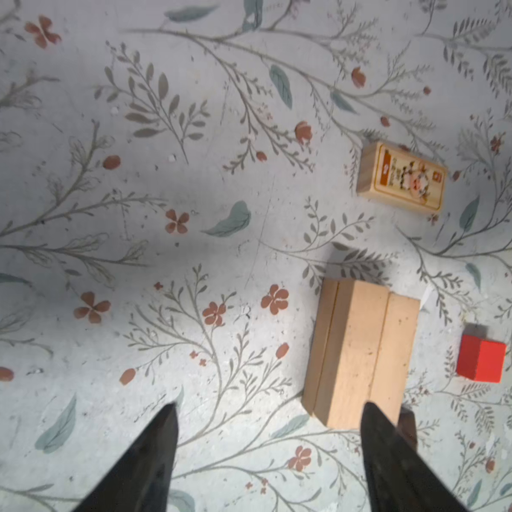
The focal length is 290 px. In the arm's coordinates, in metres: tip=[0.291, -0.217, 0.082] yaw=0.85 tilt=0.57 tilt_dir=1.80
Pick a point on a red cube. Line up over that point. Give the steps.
Red cube: pixel (480, 361)
Going straight down, the gripper lands at: (221, 354)
Gap right in the picture ≈ 0.191 m
Gap up in the picture ≈ -0.023 m
Picture right, in the arm's axes = (cos(yaw), sin(yaw)) = (cos(0.85), sin(0.85)) = (0.660, 0.751)
Picture up, in the arm's axes = (-sin(yaw), cos(yaw)) = (-0.751, 0.660)
Move = gap right × picture right + gap up × picture up = 0.191 × (0.660, 0.751) + (-0.023) × (-0.751, 0.660) = (0.143, 0.128) m
Goal = tip + move = (0.291, -0.217) + (0.143, 0.128) = (0.434, -0.089) m
Length of the move = √(0.143² + 0.128²) = 0.192 m
Lined up to begin with (within 0.02 m)? 0.192 ≥ 0.02, so no
